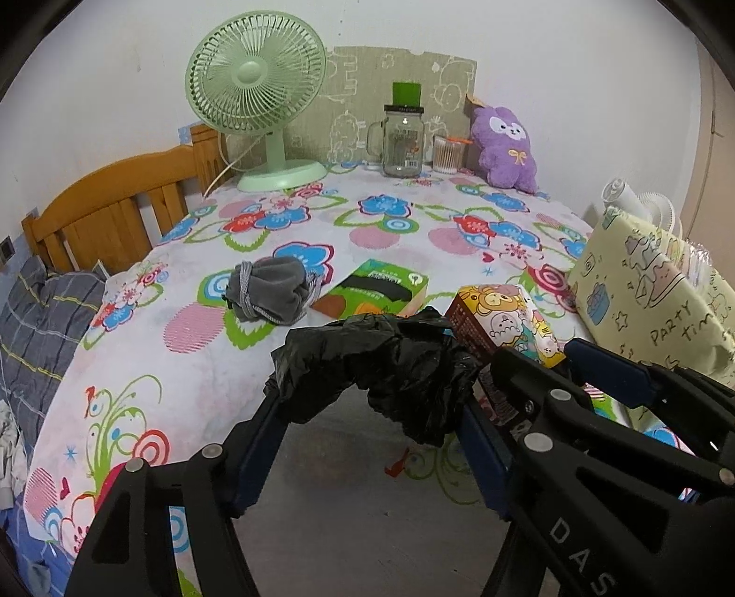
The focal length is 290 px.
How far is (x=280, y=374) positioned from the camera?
0.347ft

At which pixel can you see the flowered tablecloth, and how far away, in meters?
[217, 348], 0.182 meters

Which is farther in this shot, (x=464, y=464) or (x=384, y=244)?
(x=384, y=244)

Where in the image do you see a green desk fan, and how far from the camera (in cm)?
[257,95], 32.0 cm

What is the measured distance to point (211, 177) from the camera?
1.792ft

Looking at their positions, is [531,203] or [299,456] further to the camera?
[531,203]

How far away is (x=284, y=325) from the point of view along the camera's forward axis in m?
0.201

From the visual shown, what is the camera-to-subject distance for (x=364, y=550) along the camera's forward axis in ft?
0.296

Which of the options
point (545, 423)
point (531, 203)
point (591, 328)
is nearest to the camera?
point (545, 423)

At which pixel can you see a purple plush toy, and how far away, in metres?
(505,149), 0.477 metres

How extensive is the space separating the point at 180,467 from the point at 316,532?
0.242ft

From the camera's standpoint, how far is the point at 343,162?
23.77 inches

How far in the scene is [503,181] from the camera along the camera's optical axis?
0.494m

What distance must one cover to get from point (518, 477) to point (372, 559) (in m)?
0.088

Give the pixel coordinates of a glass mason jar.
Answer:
[403, 142]

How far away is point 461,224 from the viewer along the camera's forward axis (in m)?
0.340

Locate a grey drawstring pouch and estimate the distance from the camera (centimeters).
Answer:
[268,292], 18.3 centimeters

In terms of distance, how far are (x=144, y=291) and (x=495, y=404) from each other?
0.321 m

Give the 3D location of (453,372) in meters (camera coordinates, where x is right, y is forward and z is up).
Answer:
(0.033, 0.105, -0.028)

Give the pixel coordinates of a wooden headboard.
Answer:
(109, 217)

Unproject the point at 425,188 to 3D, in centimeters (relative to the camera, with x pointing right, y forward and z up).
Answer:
(9.6, 45.4, 18.5)

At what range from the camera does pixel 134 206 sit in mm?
559

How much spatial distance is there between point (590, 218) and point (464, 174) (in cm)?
52.4
